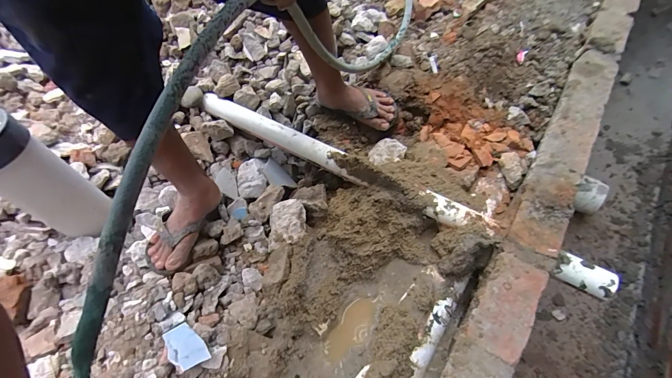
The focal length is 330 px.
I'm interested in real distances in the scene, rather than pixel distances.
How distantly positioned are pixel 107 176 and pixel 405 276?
0.753m

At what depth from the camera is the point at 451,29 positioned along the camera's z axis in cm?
102.0

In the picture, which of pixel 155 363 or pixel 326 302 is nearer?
pixel 155 363

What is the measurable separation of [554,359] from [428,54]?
0.947 meters

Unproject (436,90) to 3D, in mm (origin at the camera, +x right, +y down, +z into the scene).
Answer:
(274, -268, 904)

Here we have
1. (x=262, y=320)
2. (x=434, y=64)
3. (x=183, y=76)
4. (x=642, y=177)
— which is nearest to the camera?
(x=183, y=76)

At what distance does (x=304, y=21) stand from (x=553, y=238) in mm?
646

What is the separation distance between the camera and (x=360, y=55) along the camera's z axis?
1.062 m

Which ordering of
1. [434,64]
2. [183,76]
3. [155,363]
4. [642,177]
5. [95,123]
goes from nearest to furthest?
1. [183,76]
2. [155,363]
3. [95,123]
4. [434,64]
5. [642,177]

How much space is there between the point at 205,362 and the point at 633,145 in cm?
153.0

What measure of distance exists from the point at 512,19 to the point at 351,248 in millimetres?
878

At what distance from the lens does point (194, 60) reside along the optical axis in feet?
1.309

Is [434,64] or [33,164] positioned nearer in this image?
[33,164]

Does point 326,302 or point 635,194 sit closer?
point 326,302

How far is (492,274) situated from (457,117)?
0.442 m

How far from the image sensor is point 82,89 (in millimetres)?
487

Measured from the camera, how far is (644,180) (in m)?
1.132

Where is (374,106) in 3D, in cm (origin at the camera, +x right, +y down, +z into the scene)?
(10.3, -22.0, 88.7)

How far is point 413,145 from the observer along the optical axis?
894mm

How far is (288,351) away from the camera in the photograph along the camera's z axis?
657mm

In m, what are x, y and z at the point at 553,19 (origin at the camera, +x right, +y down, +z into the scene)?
(0.670, -0.523, 1.026)

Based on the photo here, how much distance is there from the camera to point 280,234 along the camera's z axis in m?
0.771

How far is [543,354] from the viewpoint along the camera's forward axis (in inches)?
36.43
